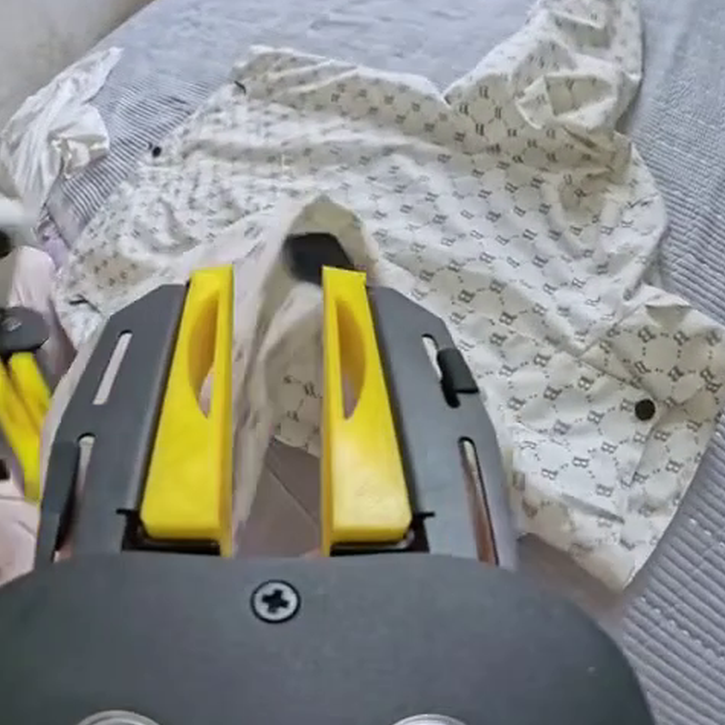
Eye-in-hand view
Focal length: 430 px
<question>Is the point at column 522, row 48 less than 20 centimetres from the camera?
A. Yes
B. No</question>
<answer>B</answer>
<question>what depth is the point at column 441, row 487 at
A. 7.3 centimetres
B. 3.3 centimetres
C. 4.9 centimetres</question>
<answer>A</answer>
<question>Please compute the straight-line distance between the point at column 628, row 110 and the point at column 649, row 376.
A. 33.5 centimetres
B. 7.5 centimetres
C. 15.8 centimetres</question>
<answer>A</answer>
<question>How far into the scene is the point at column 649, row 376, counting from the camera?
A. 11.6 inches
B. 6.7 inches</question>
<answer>A</answer>
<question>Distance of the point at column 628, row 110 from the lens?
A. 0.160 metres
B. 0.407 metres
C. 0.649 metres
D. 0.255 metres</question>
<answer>B</answer>
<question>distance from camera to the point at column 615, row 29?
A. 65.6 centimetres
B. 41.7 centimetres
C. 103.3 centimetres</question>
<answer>B</answer>
